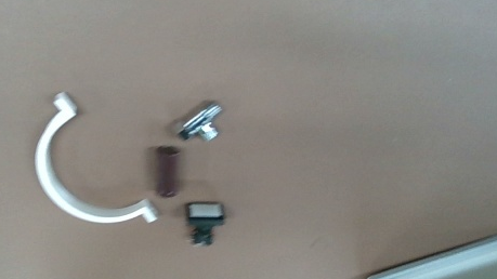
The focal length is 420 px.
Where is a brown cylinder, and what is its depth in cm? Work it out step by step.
Pixel: (166, 154)
Edges: (167, 146), (167, 196)
Apparent size = 196 - 146 = 50 px
Actual size ≈ 6.4 cm
Depth = focal length × actual size / apparent size = 420 × 6.4 / 50 = 53.8 cm
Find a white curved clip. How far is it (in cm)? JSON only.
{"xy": [63, 198], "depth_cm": 54.2}
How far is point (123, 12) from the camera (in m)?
0.470
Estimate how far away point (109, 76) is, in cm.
49.9
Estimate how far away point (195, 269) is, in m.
0.627
